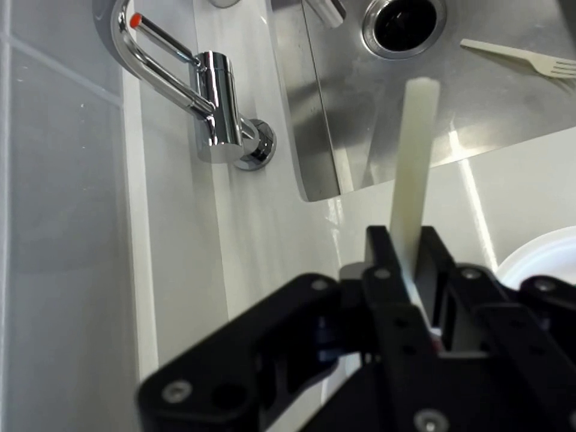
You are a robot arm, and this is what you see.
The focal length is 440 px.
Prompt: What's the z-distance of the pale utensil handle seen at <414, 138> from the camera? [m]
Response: 0.147

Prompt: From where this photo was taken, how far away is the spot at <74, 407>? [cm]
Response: 28.6

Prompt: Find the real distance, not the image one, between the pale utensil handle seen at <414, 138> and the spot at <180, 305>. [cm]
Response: 27.9

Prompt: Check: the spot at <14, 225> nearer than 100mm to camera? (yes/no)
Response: No

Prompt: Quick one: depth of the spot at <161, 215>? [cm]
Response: 37.8

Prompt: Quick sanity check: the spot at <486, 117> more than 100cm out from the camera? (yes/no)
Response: No

